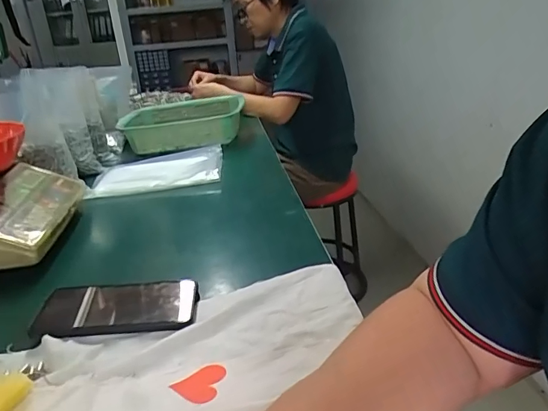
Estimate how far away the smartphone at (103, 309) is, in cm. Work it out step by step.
Opposite edges: (38, 314), (197, 303)
Real span across the line of sight: about 17.1 cm
Span in pixels = sqrt((197 - 38)^2 + (314 - 303)^2) = 159 px
Focal length: about 450 px
Distance = focal length * real span / span in pixels = 450 * 17.1 / 159 = 48.4 cm
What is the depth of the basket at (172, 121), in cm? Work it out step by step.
Opposite edges: (115, 126), (242, 108)
Real span across the line of sight: about 32.6 cm
Span in pixels = sqrt((242 - 115)^2 + (126 - 108)^2) = 128 px
Distance = focal length * real span / span in pixels = 450 * 32.6 / 128 = 114.6 cm
